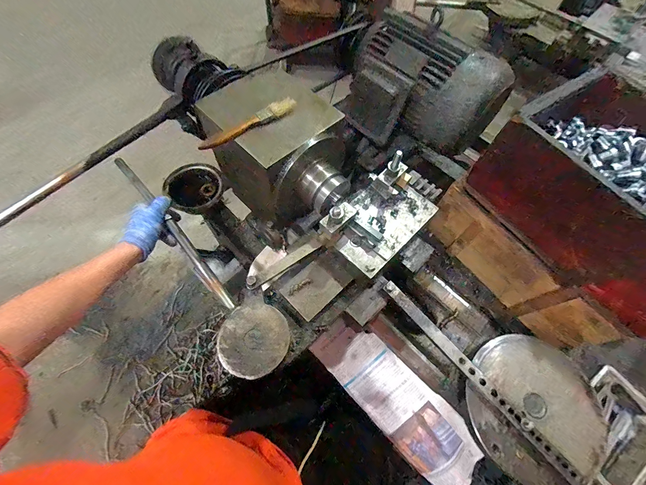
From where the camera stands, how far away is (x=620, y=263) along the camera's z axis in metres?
0.386

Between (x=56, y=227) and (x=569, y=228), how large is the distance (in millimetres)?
855

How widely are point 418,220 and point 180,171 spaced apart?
0.539 metres

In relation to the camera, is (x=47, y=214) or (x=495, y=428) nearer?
(x=495, y=428)

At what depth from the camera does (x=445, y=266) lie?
0.637 metres

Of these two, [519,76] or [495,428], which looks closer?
[495,428]

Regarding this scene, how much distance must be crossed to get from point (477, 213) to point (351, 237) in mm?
266

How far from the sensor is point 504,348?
43.2 cm

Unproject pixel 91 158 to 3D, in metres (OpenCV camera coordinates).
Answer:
(-0.390, -0.141, 0.481)

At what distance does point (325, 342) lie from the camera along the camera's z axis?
0.549 metres

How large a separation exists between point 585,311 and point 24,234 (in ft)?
3.074

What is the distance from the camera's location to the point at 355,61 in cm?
69.4

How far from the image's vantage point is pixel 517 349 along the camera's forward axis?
432 mm

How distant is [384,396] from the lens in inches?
20.15

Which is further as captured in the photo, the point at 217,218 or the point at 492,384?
the point at 217,218

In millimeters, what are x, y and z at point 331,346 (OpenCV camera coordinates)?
(15, 198, 547)

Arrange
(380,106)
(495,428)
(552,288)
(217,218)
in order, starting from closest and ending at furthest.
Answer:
(495,428), (552,288), (380,106), (217,218)

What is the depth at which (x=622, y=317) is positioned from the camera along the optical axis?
0.418 meters

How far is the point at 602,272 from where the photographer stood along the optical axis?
1.331 ft

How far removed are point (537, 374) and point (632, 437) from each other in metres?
0.280

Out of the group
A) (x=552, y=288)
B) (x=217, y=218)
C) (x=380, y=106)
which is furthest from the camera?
(x=217, y=218)

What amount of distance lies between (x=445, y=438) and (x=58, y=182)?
0.769 m

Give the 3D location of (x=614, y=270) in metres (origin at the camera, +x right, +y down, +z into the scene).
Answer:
(0.401, 0.039, 0.393)
